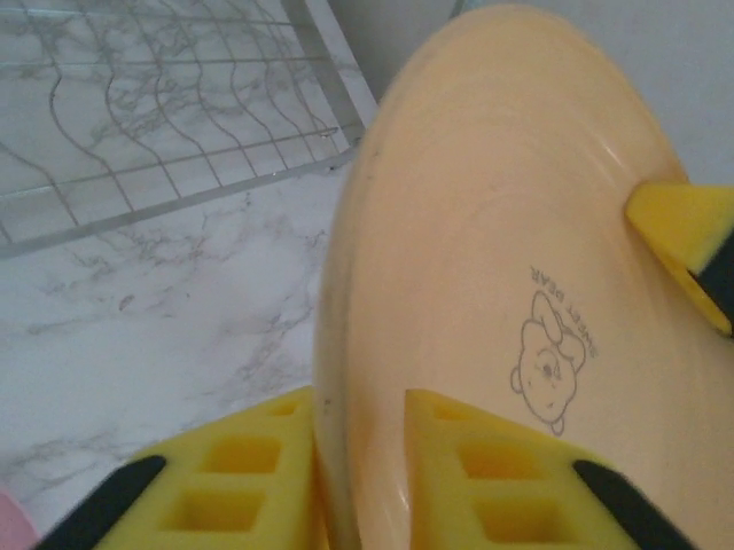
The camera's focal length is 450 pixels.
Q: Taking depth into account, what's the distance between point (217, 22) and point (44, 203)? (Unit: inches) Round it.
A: 11
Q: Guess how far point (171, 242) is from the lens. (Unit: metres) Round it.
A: 0.37
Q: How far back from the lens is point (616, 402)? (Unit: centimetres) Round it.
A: 16
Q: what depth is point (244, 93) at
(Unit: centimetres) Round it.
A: 47
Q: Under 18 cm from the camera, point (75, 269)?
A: No.
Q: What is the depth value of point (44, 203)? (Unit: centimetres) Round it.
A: 32
